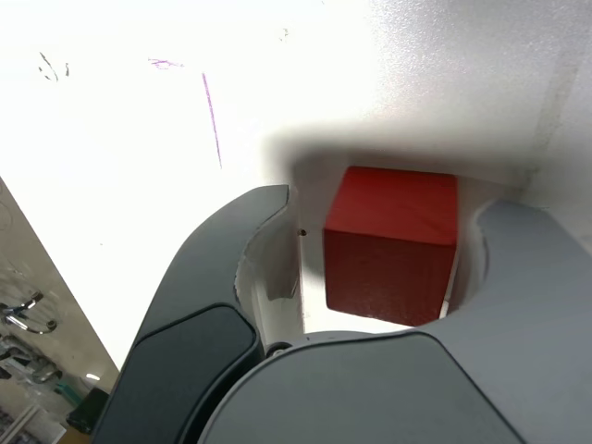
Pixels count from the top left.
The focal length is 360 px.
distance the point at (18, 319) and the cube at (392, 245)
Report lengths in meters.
3.000m
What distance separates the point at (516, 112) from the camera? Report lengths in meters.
0.112m
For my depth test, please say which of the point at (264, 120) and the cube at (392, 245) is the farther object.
the point at (264, 120)
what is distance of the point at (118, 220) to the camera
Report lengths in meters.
0.216m
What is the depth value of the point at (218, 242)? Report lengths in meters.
0.091m
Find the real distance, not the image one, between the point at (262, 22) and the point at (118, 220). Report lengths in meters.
0.151m
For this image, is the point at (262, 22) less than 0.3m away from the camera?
yep
